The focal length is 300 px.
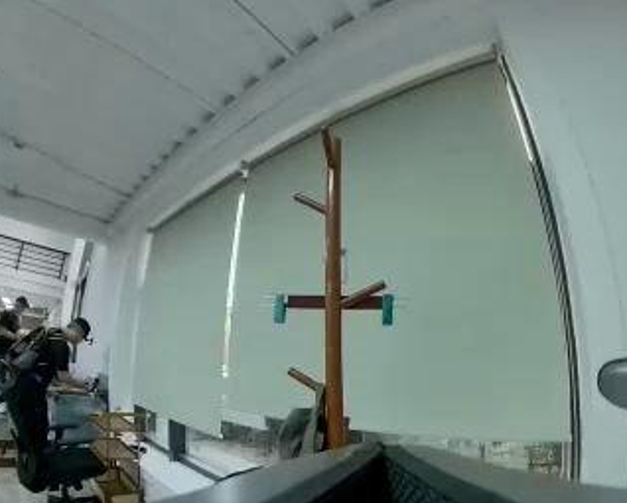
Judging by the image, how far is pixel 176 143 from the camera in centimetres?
246.7

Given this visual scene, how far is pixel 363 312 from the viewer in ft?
3.96

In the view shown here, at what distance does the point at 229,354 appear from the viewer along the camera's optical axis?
1.71m

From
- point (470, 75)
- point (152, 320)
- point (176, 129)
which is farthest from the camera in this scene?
point (152, 320)

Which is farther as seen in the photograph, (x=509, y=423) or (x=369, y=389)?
(x=369, y=389)

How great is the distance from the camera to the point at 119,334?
2811mm

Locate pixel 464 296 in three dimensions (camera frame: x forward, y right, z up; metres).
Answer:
(0.953, 0.530, -0.153)

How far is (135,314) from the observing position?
9.675ft

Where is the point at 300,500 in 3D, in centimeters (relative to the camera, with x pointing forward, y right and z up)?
(6.5, -0.6, -6.6)

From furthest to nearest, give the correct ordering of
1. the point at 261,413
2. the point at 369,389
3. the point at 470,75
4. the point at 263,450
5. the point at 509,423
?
1. the point at 263,450
2. the point at 261,413
3. the point at 470,75
4. the point at 369,389
5. the point at 509,423

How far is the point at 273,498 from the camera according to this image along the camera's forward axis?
0.07 meters

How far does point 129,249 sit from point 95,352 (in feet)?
4.24

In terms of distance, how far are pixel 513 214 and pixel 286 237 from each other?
3.729ft

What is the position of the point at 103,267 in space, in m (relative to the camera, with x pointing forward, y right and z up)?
(3.625, -2.740, -0.131)

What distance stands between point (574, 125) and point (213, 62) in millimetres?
1937

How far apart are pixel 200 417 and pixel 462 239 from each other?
1896 mm

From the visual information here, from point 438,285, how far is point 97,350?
3.76m

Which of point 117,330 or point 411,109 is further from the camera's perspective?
point 117,330

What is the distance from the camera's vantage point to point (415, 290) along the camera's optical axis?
108.6cm

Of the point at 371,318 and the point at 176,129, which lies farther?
the point at 176,129

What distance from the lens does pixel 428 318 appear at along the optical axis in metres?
1.01

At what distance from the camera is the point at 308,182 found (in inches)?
66.84

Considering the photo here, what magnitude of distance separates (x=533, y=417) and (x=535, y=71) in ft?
4.12
